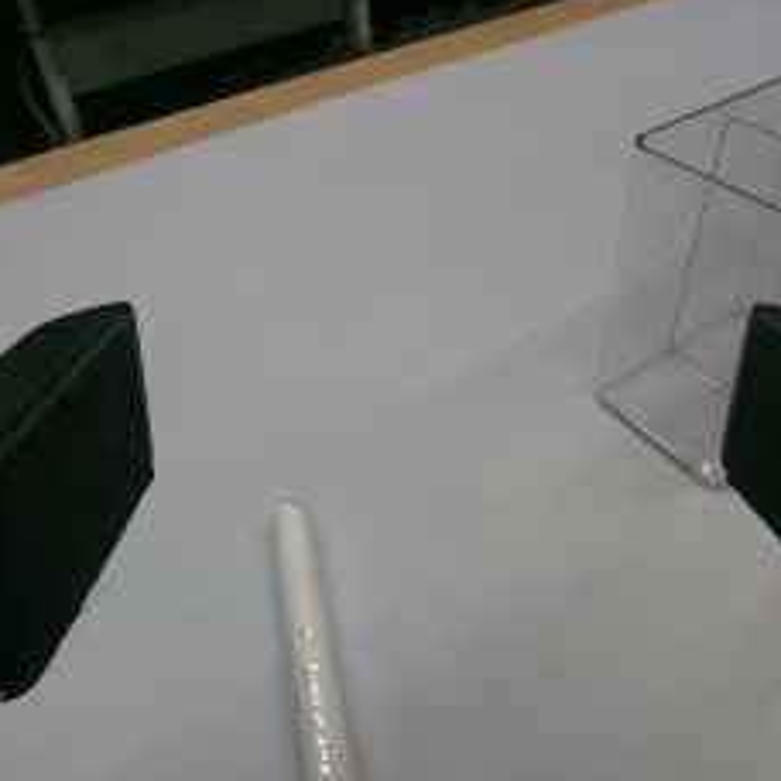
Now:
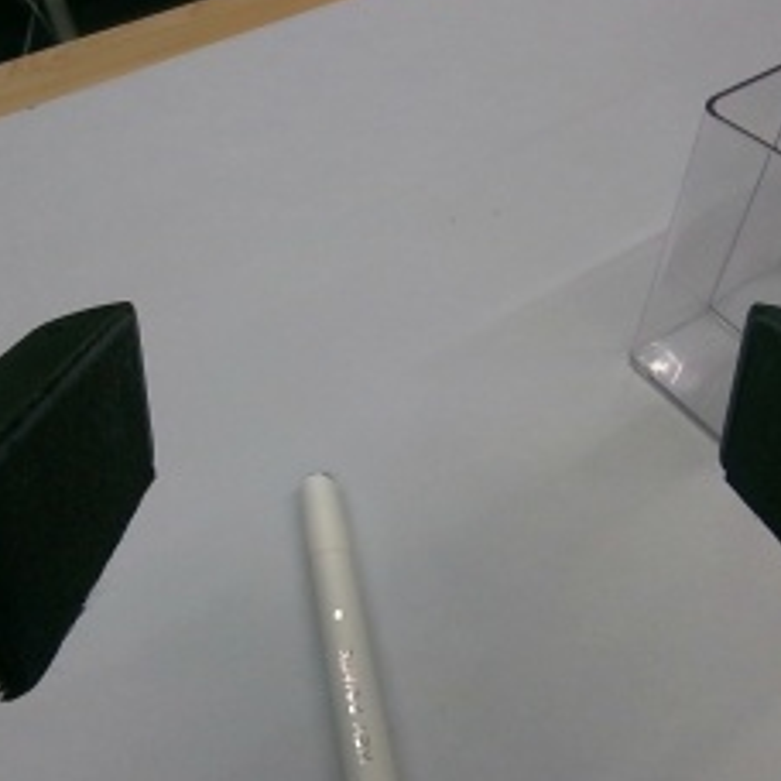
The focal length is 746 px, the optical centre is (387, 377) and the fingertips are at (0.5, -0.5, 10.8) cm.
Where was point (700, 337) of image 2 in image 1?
[662, 375]
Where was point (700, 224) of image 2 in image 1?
[650, 263]
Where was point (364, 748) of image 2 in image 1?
[327, 759]
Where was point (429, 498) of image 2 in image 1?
[400, 525]
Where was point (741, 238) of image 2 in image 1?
[692, 278]
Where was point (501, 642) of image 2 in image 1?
[470, 659]
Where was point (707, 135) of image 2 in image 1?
[641, 168]
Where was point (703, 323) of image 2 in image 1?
[664, 363]
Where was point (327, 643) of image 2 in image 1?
[295, 661]
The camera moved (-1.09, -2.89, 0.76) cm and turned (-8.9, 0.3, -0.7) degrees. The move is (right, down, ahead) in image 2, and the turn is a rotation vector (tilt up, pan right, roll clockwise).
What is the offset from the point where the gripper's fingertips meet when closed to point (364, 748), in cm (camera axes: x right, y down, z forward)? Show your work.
In image 1: (327, 759)
Lens distortion: small
With the camera's turn undone = (327, 759) rotated by (8.9, -0.3, 0.7) degrees = (323, 622)
Parallax in y = 622 − 748 = -126 px
Pixels from centre = 622 − 377 = 245 px
Depth = (focal length × move down − pixels from centre × move ahead) ÷ parallax = (746 × (-2.89) − 245 × 0.76) ÷ (-126) = (-2155.94 − 186.2) ÷ (-126) = -2342.14 ÷ (-126) = 18.6 cm
Right of the camera = (x − centre x) × depth ÷ focal length = (364 − 387) × 18.6 ÷ 746 = -0.6 cm
Down from the camera = (y − centre y) × depth ÷ focal length = (748 − 377) × 18.6 ÷ 746 = 9.3 cm
Offset = (right, down, depth) − fingertips = (-0.6, 9.3, 18.6) − (0.5, -0.5, 10.8) = (-1.1, 9.8, 7.8) cm
Between the fingers? no
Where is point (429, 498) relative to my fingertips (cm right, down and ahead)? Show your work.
In image 1: (400, 525)
Lens distortion: small
With the camera's turn undone = (400, 525) rotated by (8.9, -0.3, 0.7) degrees = (395, 407)
Parallax in y = 407 − 498 = -91 px
Pixels from centre = 407 − 377 = 30 px
Depth = (focal length × move down − pixels from centre × move ahead) ÷ parallax = (746 × (-2.89) − 30 × 0.76) ÷ (-91) = (-2155.94 − 22.8) ÷ (-91) = -2178.74 ÷ (-91) = 23.9 cm
Right of the camera = (x − centre x) × depth ÷ focal length = (429 − 387) × 23.9 ÷ 746 = 1.3 cm
Down from the camera = (y − centre y) × depth ÷ focal length = (498 − 377) × 23.9 ÷ 746 = 3.9 cm
Offset = (right, down, depth) − fingertips = (1.3, 3.9, 23.9) − (0.5, -0.5, 10.8) = (0.8, 4.4, 13.1) cm
Between the fingers? no
